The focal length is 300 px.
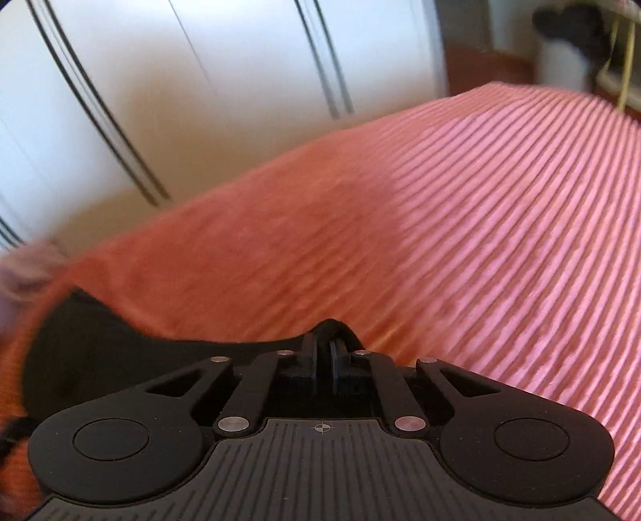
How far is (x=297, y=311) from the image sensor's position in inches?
8.35

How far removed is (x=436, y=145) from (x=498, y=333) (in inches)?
7.70

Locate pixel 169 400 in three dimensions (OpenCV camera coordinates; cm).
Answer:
(-3.8, 3.1, 6.2)

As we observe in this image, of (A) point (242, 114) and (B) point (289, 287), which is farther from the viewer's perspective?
(A) point (242, 114)

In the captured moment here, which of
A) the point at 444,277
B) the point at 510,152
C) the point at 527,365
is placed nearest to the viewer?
the point at 527,365

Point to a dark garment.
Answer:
[573, 24]

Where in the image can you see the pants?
(119,353)

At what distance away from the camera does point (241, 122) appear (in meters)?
1.034

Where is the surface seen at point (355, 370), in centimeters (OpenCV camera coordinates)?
(1.0, 3.2, 9.7)

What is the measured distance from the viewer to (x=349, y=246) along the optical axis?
9.14 inches

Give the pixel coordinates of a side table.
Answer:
(627, 61)

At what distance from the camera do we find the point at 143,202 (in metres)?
1.154

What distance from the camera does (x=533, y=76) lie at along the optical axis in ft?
3.880

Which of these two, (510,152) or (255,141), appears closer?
(510,152)

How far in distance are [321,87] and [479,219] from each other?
1067 mm

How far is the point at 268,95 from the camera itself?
0.987 metres

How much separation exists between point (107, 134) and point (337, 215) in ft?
3.918

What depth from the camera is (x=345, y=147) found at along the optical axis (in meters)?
0.308

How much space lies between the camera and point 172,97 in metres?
0.878

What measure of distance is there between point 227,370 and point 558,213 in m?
0.251
